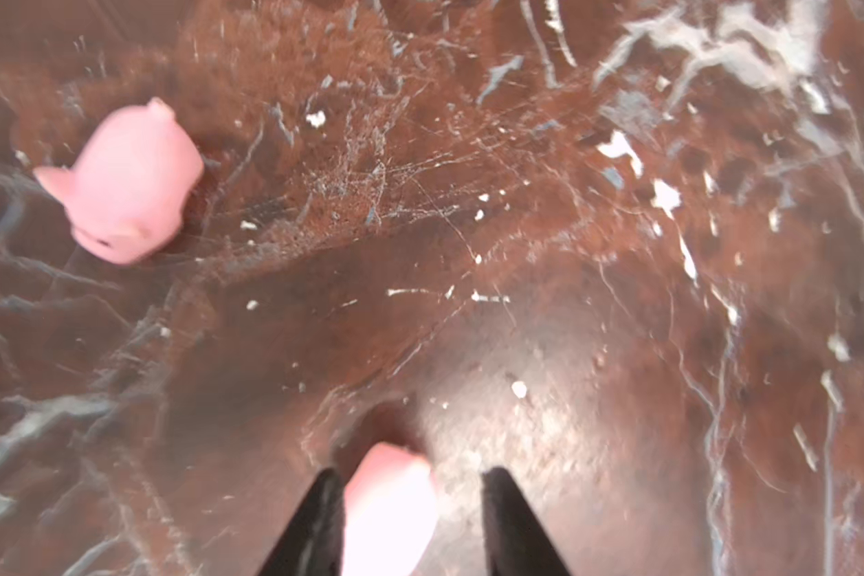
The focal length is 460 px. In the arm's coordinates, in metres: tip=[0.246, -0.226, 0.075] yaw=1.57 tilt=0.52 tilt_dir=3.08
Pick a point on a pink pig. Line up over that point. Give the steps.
Pink pig: at (383, 524)
Where the gripper would land: (402, 398)
Offset right in the image ≈ -0.006 m
Offset up in the image ≈ -0.026 m
Image right, in the arm's axes = (cos(yaw), sin(yaw)) = (cos(1.57), sin(1.57)) = (0.001, 1.000)
Image up, in the arm's axes = (-sin(yaw), cos(yaw)) = (-1.000, 0.001)
Move = offset right × image right + offset up × image up = -0.006 × (0.001, 1.000) + (-0.026) × (-1.000, 0.001) = (0.026, -0.006) m
Target = tip + move = (0.246, -0.226) + (0.026, -0.006) = (0.272, -0.232) m
Length of the move = √(0.026² + (-0.006)²) = 0.027 m
Lined up to begin with (within 0.02 m)? 0.027 ≥ 0.02, so no
